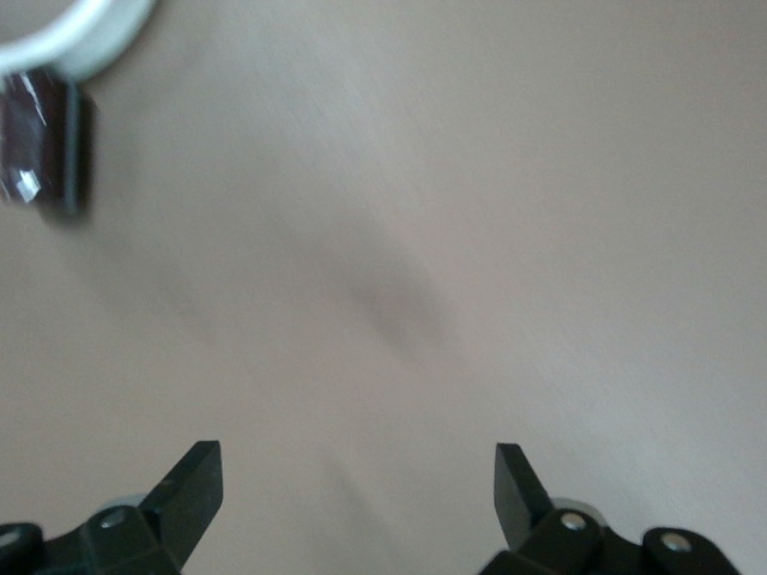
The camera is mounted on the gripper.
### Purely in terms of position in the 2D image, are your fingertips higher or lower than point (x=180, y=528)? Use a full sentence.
In the 2D image, the fingertips appear higher than point (x=180, y=528).

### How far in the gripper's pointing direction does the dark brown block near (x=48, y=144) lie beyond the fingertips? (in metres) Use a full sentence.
Measured along the approach axis, the fingertips are short of the dark brown block near (x=48, y=144) by 0.067 metres.

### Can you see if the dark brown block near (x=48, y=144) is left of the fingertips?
Yep.

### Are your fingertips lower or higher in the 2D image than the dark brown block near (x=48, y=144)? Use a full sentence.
In the 2D image, the fingertips appear lower than the dark brown block near (x=48, y=144).

